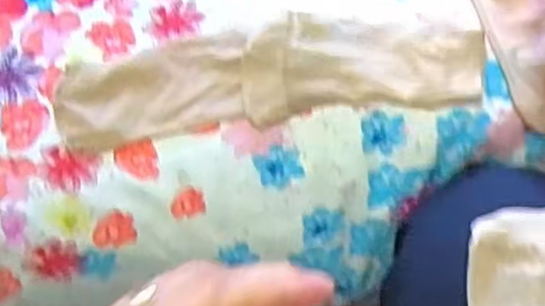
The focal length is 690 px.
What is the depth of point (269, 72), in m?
0.441
